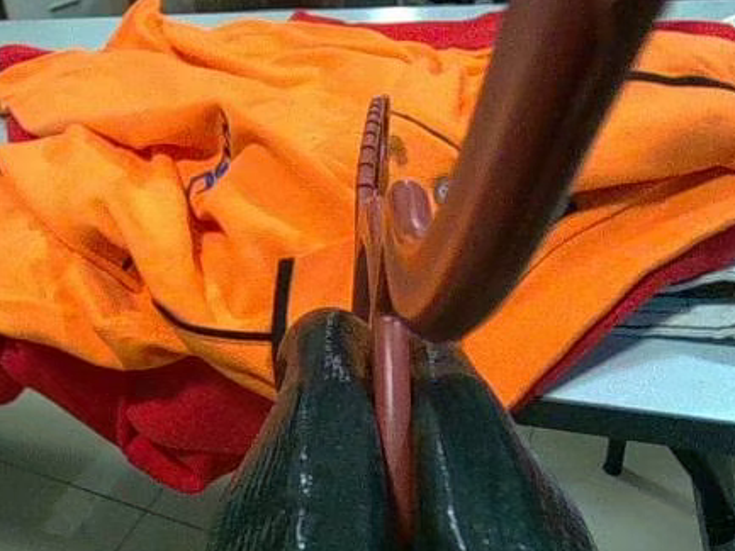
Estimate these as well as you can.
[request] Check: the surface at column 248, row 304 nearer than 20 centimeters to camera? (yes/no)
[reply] No.
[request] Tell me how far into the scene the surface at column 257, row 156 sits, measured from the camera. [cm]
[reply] Around 29.3 centimeters.
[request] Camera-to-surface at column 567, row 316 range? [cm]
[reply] Around 26.6 centimeters.
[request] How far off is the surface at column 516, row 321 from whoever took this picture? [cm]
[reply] Around 27.0 centimeters.
